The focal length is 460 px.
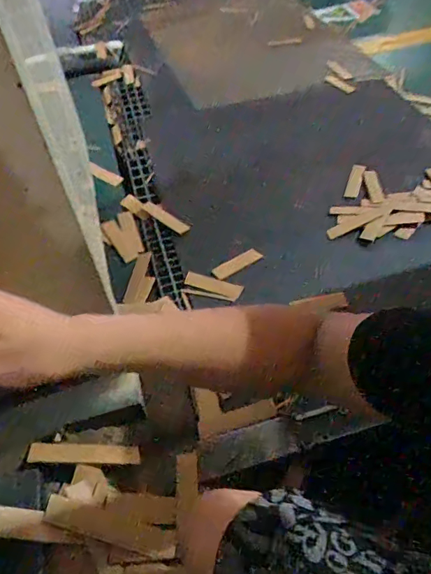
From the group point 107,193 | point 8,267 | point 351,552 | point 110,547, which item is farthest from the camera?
point 107,193

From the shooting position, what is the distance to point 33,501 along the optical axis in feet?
2.474

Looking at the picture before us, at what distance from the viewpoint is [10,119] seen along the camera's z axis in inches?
20.27

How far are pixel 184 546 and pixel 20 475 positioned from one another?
0.976ft

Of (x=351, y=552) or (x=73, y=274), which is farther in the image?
(x=73, y=274)

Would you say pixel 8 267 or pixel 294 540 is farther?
pixel 8 267

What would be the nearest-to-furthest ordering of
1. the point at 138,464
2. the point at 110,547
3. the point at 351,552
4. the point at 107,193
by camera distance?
the point at 351,552, the point at 110,547, the point at 138,464, the point at 107,193

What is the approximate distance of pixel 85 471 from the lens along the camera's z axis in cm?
79.3

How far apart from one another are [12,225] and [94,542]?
51.6 cm

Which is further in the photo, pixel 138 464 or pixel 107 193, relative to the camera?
pixel 107 193

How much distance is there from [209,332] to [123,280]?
2.162 ft

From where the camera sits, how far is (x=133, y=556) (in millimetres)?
745

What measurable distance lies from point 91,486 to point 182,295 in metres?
0.512

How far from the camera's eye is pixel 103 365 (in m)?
0.315

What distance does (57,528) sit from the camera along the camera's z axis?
0.728 meters

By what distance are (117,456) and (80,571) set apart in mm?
179

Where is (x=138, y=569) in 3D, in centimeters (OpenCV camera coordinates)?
(-12.3, 45.3, 73.9)

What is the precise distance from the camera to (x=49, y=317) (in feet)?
1.074

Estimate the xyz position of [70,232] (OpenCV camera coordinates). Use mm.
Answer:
(-196, -74, 621)

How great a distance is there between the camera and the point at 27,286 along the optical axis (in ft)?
2.012

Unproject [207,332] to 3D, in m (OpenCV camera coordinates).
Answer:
(-0.011, 0.061, 0.620)

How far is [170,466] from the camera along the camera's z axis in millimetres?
842

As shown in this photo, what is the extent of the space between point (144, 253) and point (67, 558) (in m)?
0.758
